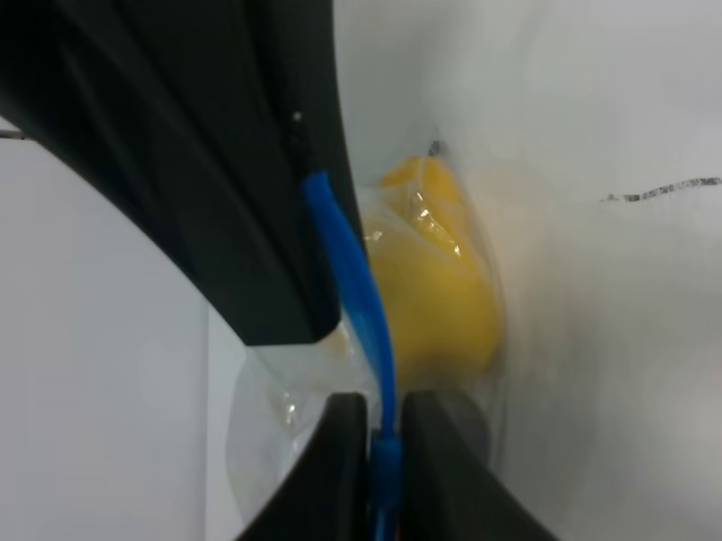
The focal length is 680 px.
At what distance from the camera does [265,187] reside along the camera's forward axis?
9.4 centimetres

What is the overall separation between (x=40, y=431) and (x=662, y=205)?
42.7 cm

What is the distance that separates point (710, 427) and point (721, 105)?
0.258ft

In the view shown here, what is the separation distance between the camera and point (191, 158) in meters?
0.091

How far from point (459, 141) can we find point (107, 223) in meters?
0.330

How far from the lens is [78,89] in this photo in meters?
0.095

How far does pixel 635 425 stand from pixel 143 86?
156 mm

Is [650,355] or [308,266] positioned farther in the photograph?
[650,355]

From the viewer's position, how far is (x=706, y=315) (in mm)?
170

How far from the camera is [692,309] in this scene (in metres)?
0.172

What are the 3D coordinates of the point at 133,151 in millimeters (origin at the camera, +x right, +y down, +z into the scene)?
(-32, -16, 97)

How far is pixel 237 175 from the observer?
91mm

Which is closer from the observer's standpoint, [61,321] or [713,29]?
[713,29]

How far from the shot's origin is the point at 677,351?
0.176 metres

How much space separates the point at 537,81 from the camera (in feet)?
0.701

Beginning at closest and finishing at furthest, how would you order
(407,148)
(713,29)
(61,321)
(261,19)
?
(261,19)
(713,29)
(407,148)
(61,321)

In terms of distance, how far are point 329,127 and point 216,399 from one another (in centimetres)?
38.5

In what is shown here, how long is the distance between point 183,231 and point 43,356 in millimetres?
415

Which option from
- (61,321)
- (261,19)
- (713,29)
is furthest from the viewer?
(61,321)

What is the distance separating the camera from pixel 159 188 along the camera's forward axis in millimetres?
99

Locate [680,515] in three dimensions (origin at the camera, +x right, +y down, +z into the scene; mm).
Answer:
(81, 63, 175)

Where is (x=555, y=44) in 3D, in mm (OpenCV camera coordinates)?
(59, -67, 208)

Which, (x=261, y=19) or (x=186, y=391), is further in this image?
(x=186, y=391)
